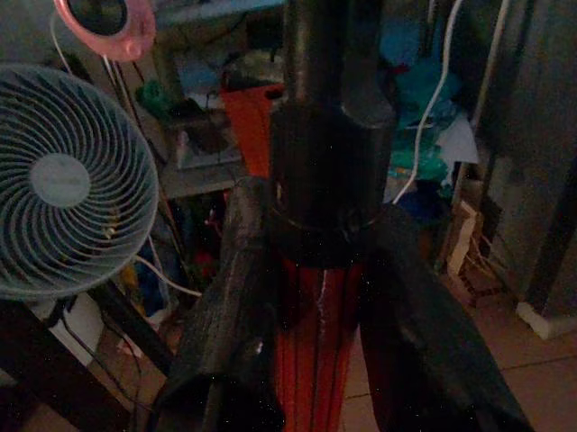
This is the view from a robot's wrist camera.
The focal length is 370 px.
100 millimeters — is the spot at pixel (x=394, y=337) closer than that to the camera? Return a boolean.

true

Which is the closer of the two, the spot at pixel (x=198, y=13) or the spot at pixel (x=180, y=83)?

the spot at pixel (x=198, y=13)

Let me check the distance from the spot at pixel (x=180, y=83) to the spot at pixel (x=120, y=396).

~891 millimeters

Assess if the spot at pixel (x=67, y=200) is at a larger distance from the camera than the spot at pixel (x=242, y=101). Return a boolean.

false

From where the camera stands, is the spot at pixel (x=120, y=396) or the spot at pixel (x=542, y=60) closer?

the spot at pixel (x=542, y=60)

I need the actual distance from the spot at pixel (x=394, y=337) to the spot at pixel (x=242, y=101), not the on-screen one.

~716 millimeters

